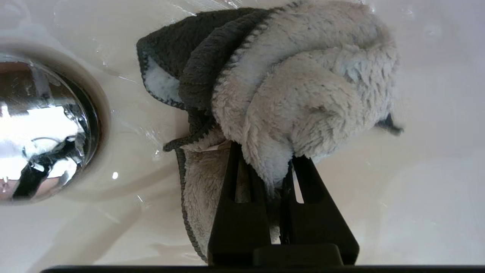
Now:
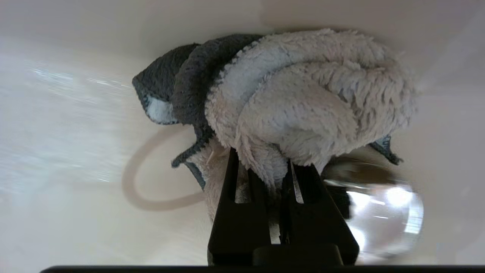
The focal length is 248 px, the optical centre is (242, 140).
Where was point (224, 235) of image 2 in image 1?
on the gripper
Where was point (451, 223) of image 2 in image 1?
[168, 118]
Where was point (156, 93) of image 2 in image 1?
moved
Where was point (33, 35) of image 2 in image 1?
out of view
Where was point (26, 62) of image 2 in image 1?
out of view
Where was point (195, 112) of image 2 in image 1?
moved
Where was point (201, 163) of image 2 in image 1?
moved
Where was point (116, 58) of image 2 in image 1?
out of view
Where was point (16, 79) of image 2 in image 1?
out of view
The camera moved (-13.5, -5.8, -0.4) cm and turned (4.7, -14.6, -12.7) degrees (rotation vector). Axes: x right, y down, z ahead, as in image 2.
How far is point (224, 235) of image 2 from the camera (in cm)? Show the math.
Same point in image 1: it moves with the camera, so can't triangulate
Estimated depth ~ 7.2 cm
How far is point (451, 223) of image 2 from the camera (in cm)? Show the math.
Same point in image 1: (168, 118)
Lens distortion: small
Without the rotation = (168, 118) rotated by (-4.7, 14.6, 12.7) degrees = (237, 131)
Disparity in x = 237 - 451 = -214 px
Pixels from centre = 237 - 242 = -5 px
Depth = (focal length * move right - pixels from centre * move ahead) / disparity = (248 * (-13.5) - (-5) * (-0.4)) / (-214) = (-3348 - 2) / (-214) = -3350 / (-214) = 15.7 cm
